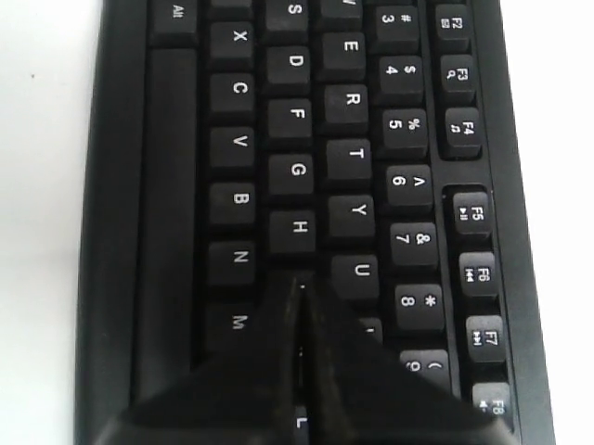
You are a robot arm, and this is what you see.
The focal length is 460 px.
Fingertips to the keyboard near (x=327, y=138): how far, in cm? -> Looks like 6.5 cm.
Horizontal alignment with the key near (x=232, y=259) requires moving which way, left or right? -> From what I can see, left.
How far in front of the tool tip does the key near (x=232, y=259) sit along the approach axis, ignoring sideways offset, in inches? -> 1.0 in from the fingertips.
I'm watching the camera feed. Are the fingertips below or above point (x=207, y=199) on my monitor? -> The fingertips appear below point (x=207, y=199) in the image.
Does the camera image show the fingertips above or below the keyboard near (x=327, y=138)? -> In the camera image, the fingertips are below the keyboard near (x=327, y=138).
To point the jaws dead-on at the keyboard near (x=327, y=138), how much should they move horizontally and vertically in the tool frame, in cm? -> Go 0.9 cm to the right and 4.1 cm up.
